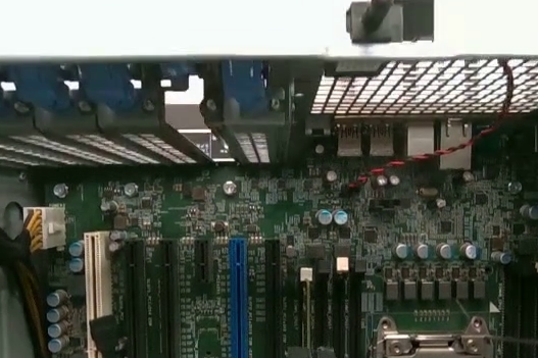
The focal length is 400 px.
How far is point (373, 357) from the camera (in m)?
0.245
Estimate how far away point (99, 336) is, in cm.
22.1
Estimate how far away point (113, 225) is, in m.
0.241
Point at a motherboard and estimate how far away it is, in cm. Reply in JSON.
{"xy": [227, 266], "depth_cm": 24.3}
